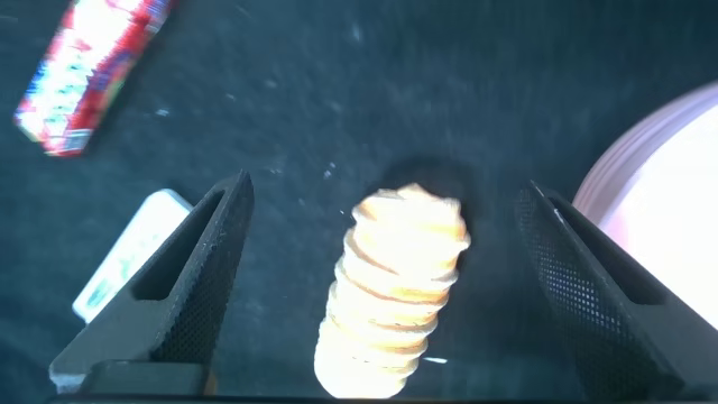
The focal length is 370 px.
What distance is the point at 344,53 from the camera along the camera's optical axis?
18.2cm

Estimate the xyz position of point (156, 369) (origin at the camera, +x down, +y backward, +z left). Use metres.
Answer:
(0.029, -0.065, 0.036)

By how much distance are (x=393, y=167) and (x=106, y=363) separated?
0.157 m

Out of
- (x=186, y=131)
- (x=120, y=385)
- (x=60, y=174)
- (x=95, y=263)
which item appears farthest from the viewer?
(x=95, y=263)

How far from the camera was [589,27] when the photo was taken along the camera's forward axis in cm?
16.3

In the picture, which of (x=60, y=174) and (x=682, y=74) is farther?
(x=60, y=174)

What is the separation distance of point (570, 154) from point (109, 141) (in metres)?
0.261

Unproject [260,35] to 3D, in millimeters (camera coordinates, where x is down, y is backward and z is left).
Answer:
(-87, -184, 49)

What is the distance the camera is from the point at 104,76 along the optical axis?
18.8 cm

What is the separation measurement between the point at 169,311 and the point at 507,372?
0.232m

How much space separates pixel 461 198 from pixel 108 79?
20.0 centimetres

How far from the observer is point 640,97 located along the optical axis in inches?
6.70

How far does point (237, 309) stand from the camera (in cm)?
25.2

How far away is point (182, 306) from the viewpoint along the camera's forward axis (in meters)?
0.081

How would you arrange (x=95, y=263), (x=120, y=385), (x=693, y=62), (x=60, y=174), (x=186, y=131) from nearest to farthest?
(x=120, y=385) < (x=693, y=62) < (x=186, y=131) < (x=60, y=174) < (x=95, y=263)

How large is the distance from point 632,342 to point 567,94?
0.455 feet

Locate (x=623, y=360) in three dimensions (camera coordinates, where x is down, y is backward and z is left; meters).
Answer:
(0.032, -0.075, -0.056)

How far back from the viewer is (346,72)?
18.5cm

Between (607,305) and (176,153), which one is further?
(176,153)

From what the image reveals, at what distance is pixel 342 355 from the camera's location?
213 mm

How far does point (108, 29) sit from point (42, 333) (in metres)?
0.252

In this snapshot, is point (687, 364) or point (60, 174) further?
point (60, 174)

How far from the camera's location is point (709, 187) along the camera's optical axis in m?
0.180
